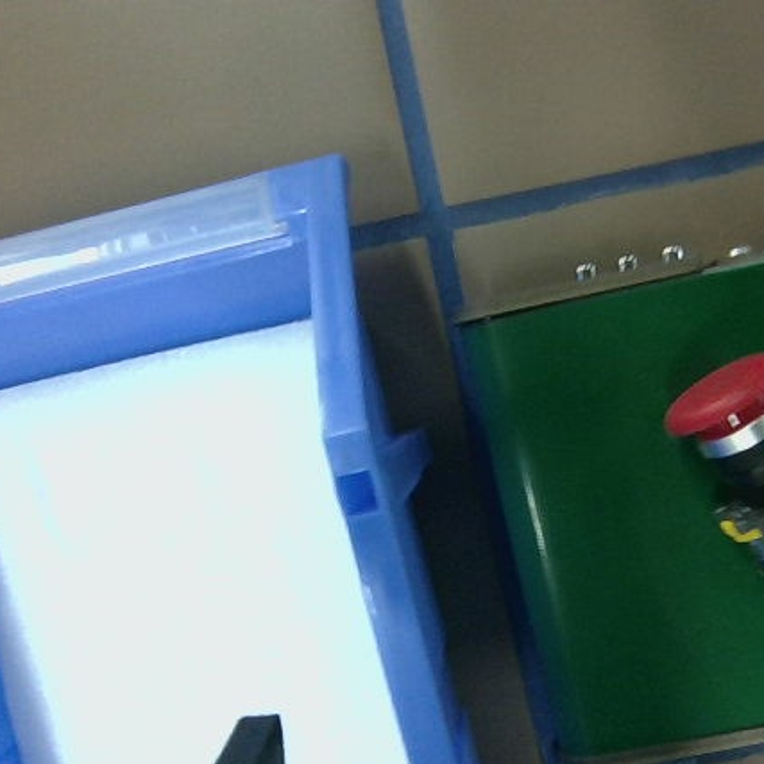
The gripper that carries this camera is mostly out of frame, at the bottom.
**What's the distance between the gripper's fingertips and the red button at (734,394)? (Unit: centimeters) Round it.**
13 centimeters

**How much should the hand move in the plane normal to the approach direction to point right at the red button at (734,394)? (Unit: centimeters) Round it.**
7 centimeters right and 6 centimeters up

